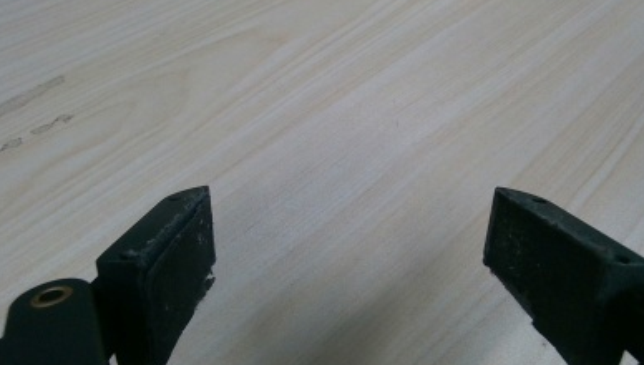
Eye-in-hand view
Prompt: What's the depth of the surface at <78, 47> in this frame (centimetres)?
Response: The depth of the surface at <78, 47> is 19.1 centimetres.

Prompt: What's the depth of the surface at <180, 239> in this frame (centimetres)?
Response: The depth of the surface at <180, 239> is 7.7 centimetres.

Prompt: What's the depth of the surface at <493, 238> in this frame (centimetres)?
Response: The depth of the surface at <493, 238> is 9.6 centimetres.

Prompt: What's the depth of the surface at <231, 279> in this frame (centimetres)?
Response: The depth of the surface at <231, 279> is 13.6 centimetres.

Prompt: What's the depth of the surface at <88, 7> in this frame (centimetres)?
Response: The depth of the surface at <88, 7> is 20.6 centimetres.

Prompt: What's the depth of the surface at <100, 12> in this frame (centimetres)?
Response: The depth of the surface at <100, 12> is 20.4 centimetres.

